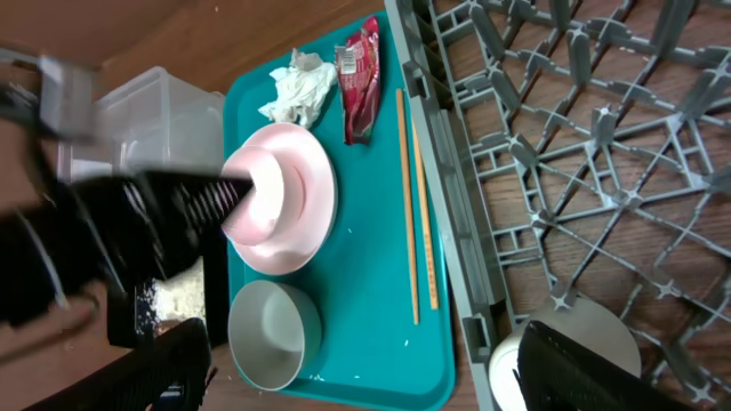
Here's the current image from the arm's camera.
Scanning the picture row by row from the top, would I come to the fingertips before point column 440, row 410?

yes

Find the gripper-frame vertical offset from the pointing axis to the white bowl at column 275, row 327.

down by 26.0 centimeters

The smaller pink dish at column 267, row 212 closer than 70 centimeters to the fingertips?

yes

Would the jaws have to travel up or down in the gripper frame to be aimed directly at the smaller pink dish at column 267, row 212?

down

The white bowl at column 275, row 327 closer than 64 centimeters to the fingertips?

yes

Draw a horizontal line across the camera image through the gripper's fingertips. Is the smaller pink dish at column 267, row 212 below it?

no

